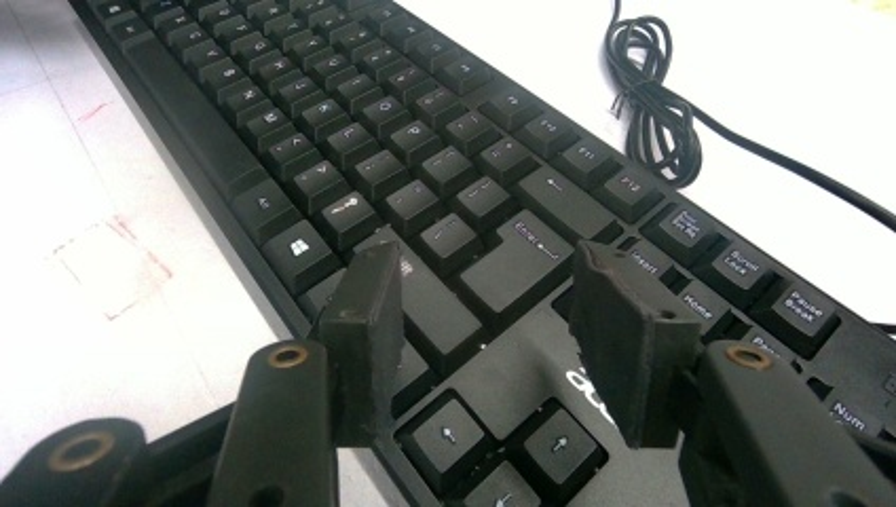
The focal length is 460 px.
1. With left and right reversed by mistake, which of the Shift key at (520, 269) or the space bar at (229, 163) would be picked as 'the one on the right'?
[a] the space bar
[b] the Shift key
a
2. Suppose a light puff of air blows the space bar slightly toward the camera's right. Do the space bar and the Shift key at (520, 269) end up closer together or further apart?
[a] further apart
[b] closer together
b
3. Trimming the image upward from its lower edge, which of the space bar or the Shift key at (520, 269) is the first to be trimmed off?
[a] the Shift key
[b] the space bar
a
